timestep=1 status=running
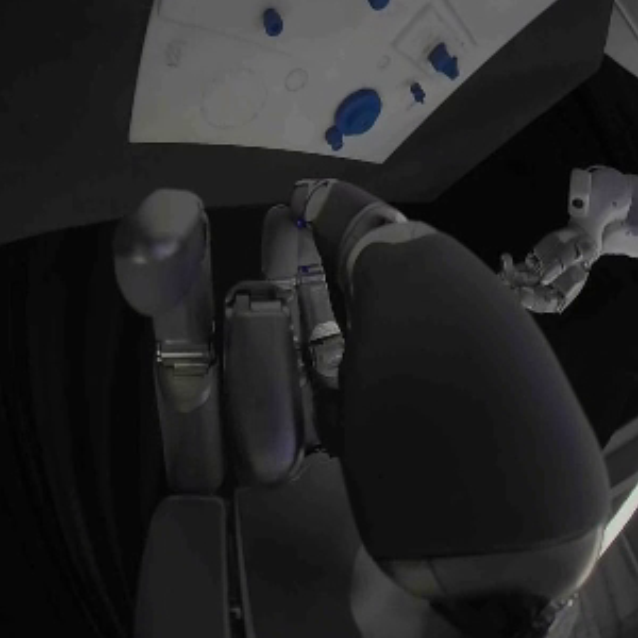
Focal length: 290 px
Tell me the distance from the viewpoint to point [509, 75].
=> 328 mm
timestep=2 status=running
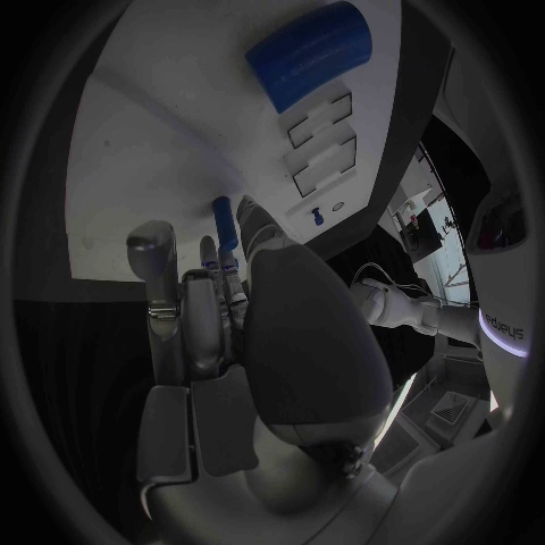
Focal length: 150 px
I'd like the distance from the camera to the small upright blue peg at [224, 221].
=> 119 mm
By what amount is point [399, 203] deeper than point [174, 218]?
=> 1026 mm
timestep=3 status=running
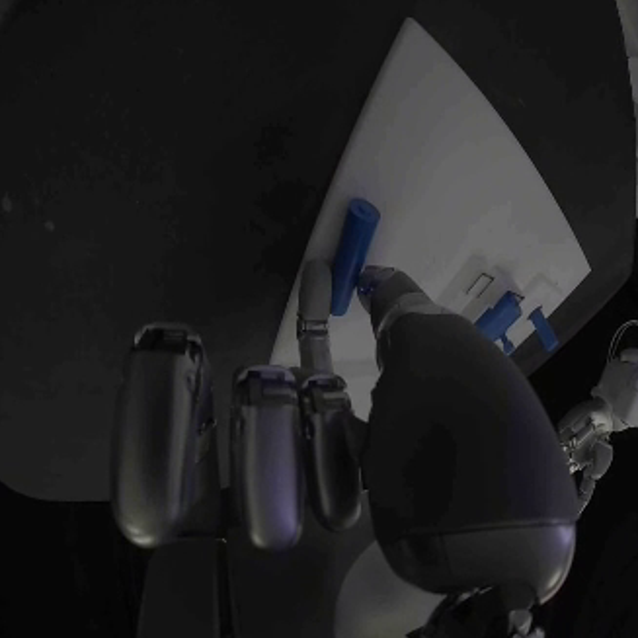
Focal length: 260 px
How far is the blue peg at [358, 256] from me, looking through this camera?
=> 118 mm
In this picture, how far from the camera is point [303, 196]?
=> 108 mm
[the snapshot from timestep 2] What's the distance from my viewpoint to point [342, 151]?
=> 112 mm
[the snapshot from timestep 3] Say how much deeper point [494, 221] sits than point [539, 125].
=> 42 mm
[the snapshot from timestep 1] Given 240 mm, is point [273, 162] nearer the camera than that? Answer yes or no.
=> No
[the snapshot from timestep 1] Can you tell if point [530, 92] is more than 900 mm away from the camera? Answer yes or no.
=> No
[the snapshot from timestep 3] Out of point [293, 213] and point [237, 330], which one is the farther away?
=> Point [237, 330]
